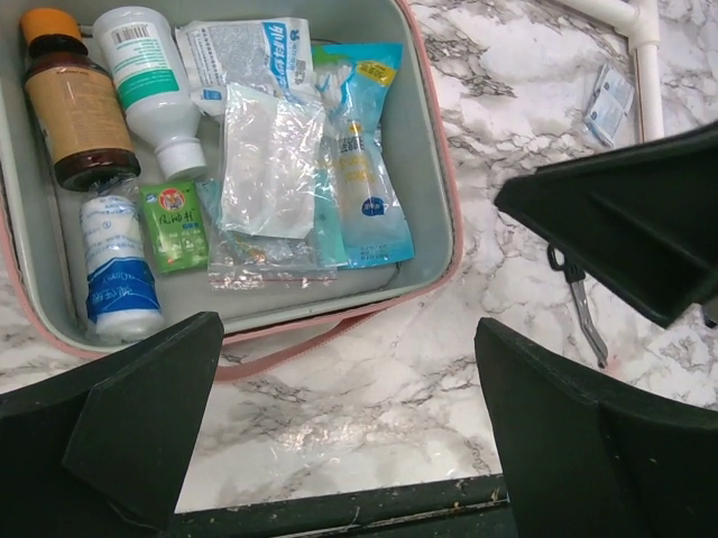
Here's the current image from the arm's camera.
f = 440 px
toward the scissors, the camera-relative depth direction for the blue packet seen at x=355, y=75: farther
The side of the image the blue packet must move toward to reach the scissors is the right.
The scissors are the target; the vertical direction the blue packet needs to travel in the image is down.
